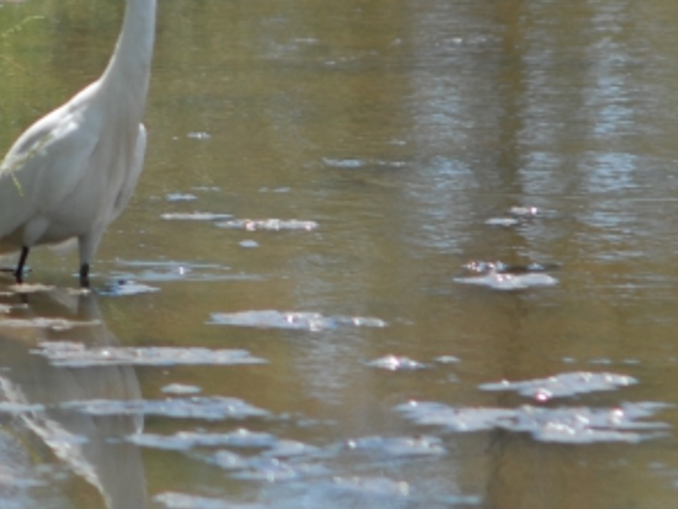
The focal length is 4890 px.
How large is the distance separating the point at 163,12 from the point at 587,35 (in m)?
1.55

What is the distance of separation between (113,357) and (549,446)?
1321mm

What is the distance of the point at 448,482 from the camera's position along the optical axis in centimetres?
854

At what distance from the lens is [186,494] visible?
847 centimetres

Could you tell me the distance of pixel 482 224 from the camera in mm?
11667

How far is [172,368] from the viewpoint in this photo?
972 cm

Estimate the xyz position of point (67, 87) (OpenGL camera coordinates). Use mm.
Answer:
(-774, 474, -13902)

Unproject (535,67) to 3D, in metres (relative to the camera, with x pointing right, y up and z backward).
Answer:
(0.59, 0.57, -14.79)

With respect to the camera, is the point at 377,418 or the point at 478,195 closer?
the point at 377,418

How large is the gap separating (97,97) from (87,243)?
406 mm

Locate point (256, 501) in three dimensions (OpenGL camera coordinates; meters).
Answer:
(-0.14, -0.42, -8.43)

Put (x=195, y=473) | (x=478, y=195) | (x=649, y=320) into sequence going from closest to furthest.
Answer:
(x=195, y=473) → (x=649, y=320) → (x=478, y=195)

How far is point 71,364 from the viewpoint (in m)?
9.82

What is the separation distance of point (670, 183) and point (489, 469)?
379 centimetres

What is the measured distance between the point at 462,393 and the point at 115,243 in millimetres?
2375

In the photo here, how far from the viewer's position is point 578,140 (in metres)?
13.2

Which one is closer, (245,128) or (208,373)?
(208,373)

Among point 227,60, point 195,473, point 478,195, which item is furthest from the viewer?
point 227,60

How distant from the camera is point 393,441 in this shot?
8.87m

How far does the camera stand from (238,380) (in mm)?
9562

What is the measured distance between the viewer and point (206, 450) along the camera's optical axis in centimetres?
885

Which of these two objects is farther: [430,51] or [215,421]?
[430,51]

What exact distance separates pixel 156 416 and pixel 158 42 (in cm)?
616
